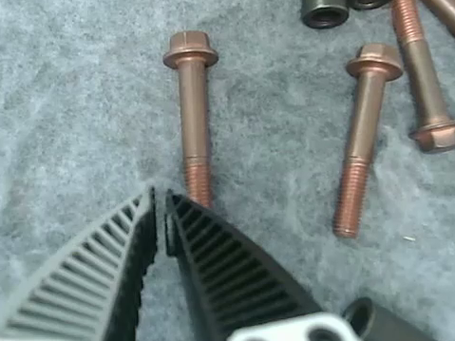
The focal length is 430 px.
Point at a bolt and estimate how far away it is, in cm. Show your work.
Location: (193, 112)
Endpoints: (186, 181), (191, 32)
Apparent size = √((191 - 186)² + (181 - 32)²) = 149 px
Physical size ≈ 5.4 cm
Depth = focal length · physical size / apparent size = 430 · 5.4 / 149 = 15.6 cm
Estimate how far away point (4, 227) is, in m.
0.142
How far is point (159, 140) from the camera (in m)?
0.157
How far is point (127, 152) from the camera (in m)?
0.154
